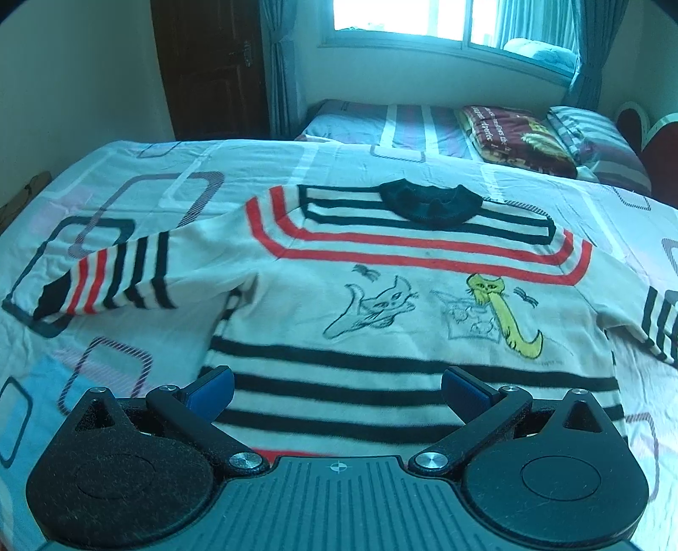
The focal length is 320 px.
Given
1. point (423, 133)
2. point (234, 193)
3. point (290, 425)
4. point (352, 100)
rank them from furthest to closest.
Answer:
point (352, 100) → point (423, 133) → point (234, 193) → point (290, 425)

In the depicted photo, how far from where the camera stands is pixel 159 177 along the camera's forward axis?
542 mm

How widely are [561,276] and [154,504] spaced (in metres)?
0.450

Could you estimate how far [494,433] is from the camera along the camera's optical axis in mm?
71

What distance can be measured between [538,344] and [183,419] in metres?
0.329

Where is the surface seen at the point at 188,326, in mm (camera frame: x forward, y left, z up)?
(317, 166, -36)

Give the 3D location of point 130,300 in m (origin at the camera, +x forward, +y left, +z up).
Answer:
(0.323, 0.255, -0.008)

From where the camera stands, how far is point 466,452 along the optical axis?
64mm

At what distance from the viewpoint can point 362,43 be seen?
4.815 feet

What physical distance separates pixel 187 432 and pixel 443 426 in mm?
210

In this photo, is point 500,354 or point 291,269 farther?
point 291,269

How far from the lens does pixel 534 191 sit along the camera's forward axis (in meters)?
0.499

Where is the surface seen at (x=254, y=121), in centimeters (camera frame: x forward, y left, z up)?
(195.2, 61.0, 122.1)

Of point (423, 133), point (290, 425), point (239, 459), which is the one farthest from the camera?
point (423, 133)

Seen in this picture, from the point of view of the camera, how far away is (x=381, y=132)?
1.387 meters

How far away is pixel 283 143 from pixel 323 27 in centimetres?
153.2

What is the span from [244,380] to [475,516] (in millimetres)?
253

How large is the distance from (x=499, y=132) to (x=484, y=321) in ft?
4.179

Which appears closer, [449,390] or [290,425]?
[449,390]

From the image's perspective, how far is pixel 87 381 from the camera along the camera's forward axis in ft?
0.858

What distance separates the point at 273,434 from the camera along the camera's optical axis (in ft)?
0.773

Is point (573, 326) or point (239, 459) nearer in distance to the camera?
point (239, 459)

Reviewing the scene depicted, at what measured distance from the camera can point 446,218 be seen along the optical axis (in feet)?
1.381
